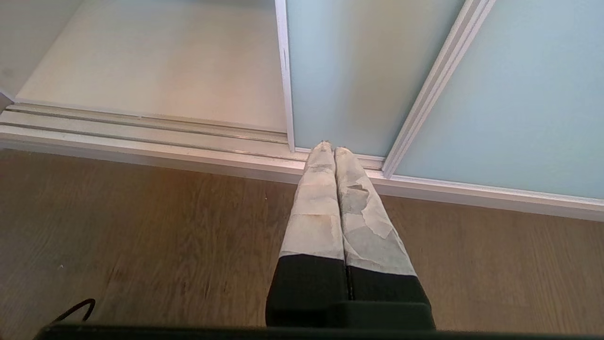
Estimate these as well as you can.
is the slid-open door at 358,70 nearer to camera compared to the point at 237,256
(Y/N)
Y

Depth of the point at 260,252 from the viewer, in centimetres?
69.6

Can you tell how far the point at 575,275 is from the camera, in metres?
0.702

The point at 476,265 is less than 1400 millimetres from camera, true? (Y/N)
Y

